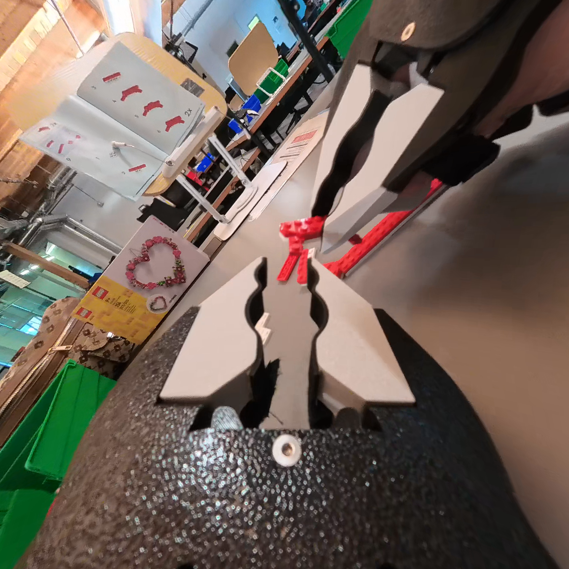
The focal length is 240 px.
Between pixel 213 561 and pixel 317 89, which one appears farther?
pixel 317 89

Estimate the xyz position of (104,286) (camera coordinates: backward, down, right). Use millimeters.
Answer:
(-459, 3, -346)

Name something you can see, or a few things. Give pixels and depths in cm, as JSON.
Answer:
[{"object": "stand", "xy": [191, 141], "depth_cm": 45.8}, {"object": "assembly", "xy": [303, 228], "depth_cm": 15.9}, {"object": "grey table", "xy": [461, 338], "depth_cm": 12.5}]

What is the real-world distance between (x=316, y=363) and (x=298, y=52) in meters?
5.600

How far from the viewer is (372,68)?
13.0 cm

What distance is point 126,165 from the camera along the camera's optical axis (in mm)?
411

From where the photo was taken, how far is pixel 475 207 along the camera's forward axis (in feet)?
0.527

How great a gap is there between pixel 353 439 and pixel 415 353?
38 mm

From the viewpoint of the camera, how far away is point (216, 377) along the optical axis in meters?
0.068

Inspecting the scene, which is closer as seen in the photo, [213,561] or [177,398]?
[213,561]

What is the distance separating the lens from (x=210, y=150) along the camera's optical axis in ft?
11.556

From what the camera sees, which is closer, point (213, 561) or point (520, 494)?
point (213, 561)

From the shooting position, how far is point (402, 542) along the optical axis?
39 mm

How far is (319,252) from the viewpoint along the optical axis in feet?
0.850

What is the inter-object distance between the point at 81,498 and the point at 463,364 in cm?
14.7

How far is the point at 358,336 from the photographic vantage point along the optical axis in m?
0.082

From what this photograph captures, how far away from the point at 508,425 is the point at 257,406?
0.157 m

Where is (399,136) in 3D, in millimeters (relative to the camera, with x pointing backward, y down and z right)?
(-112, -69, 54)
